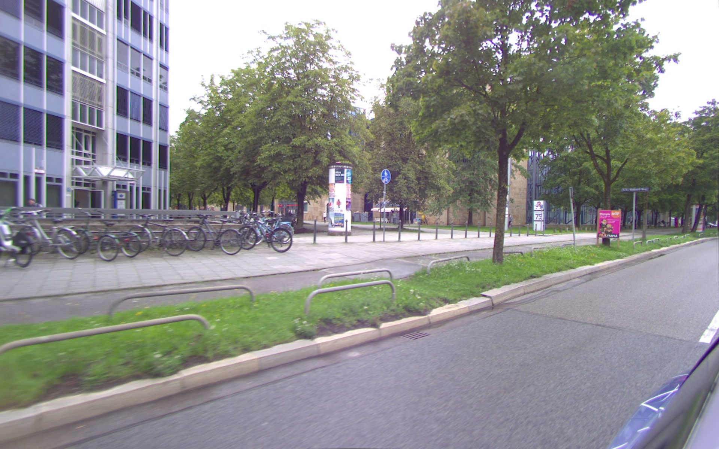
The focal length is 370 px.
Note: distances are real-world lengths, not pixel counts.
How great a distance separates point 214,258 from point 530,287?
7745 mm

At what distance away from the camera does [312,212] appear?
2635 inches

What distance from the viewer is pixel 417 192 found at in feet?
103

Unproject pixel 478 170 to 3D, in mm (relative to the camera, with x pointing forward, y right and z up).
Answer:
(38839, 12882, 5015)

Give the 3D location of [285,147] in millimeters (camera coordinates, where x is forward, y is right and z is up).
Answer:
(22310, -4166, 4213)

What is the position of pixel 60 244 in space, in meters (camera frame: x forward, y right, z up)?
(8.66, -6.87, -0.55)

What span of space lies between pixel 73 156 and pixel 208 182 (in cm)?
1378

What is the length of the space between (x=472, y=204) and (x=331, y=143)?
22.0m

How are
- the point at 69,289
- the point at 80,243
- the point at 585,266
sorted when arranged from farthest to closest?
the point at 585,266
the point at 80,243
the point at 69,289

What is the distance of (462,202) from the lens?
3948cm

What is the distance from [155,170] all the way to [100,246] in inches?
892

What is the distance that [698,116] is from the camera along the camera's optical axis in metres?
38.5

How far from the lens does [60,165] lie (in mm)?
21655

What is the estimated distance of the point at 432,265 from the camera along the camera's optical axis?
28.8 feet

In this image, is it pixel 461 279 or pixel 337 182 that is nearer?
pixel 461 279

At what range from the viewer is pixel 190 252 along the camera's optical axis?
10430mm

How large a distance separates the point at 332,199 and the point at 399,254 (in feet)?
34.8

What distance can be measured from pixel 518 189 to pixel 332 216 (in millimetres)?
39583

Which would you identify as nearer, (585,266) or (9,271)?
(9,271)

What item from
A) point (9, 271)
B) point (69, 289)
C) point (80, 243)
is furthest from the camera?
point (80, 243)

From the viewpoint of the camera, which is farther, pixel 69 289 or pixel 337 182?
pixel 337 182

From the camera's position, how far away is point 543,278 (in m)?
8.70

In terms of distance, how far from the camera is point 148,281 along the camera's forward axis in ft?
22.5
